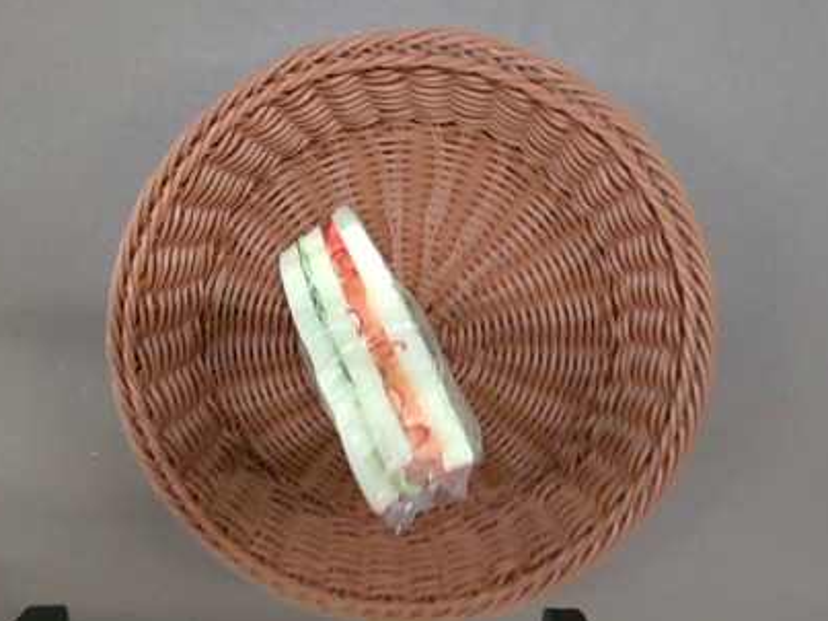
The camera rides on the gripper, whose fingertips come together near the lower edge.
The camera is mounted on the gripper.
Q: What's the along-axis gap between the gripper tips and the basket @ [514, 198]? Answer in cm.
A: Approx. 26.0 cm
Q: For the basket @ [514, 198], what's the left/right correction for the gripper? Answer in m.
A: 0.086 m to the right
